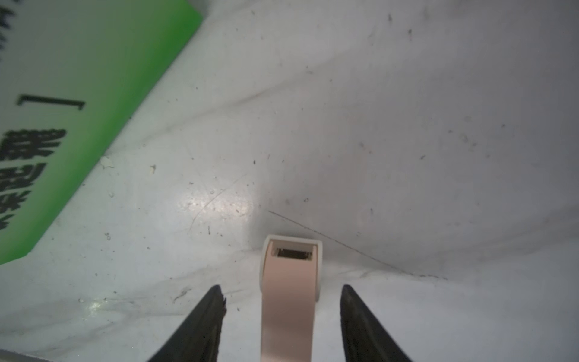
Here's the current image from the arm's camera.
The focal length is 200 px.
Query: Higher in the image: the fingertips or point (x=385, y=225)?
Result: Point (x=385, y=225)
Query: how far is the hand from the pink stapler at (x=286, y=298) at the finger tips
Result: 0.008 metres
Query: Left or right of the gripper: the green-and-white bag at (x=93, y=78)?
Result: Left
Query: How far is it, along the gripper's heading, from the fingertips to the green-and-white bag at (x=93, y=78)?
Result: 0.017 metres
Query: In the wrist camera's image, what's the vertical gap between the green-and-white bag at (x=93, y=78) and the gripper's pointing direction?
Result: Up 0.086 metres
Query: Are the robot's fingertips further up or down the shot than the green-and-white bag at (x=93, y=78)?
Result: Down
